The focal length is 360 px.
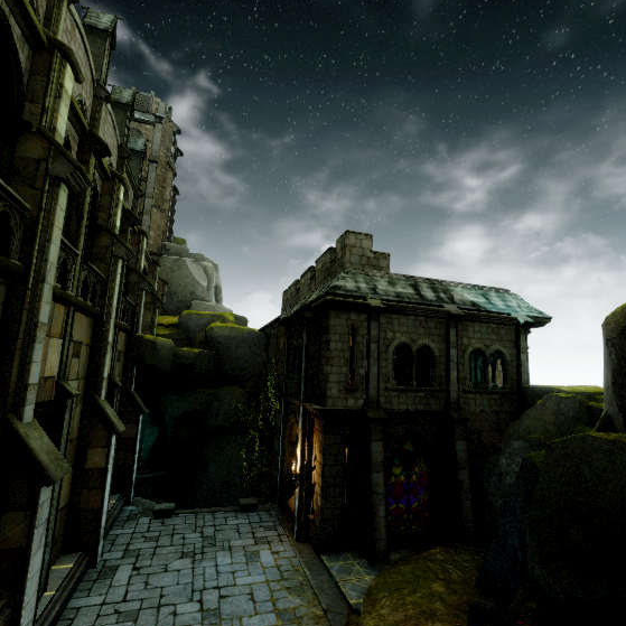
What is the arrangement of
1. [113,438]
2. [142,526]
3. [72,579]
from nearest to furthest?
[72,579]
[113,438]
[142,526]

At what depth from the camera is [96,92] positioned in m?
20.5

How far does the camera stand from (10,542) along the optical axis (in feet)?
23.2

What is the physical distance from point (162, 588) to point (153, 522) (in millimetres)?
5401

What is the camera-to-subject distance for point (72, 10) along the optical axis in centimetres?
1674

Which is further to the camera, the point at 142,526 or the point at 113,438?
the point at 142,526

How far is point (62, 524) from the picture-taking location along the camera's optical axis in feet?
38.9

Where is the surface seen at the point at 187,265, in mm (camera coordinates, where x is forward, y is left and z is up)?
(34151, 11735, 4387)

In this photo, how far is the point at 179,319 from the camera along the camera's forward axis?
27636mm

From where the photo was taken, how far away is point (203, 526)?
15.7 meters

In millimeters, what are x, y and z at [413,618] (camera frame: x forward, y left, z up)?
(8732, -2527, -7632)

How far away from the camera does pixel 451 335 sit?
1544 centimetres

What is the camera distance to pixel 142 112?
37222mm

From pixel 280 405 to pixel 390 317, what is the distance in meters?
9.48

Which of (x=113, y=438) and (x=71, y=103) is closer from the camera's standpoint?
(x=71, y=103)

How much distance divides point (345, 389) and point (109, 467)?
905cm

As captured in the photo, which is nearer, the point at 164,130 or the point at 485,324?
the point at 485,324

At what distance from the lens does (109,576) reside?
11843 mm

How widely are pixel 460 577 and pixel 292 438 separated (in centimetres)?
943

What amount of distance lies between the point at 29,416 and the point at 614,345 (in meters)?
13.0

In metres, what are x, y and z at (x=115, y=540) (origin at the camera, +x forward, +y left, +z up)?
(14.28, 7.79, -9.04)

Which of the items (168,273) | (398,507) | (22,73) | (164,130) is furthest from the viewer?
(164,130)

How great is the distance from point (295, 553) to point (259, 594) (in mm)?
2771
